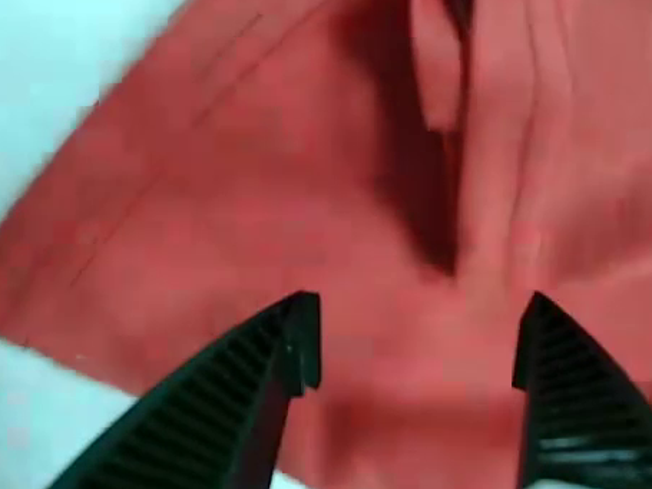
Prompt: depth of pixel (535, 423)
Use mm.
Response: roughly 91 mm

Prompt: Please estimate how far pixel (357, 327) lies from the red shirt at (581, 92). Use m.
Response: roughly 0.078 m

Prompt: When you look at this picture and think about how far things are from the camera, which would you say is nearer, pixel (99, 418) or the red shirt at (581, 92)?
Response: the red shirt at (581, 92)

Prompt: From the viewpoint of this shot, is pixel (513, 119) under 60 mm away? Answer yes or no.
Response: no

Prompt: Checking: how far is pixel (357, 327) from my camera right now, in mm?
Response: roughly 168 mm

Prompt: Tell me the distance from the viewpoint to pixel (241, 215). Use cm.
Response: roughly 15.6 cm

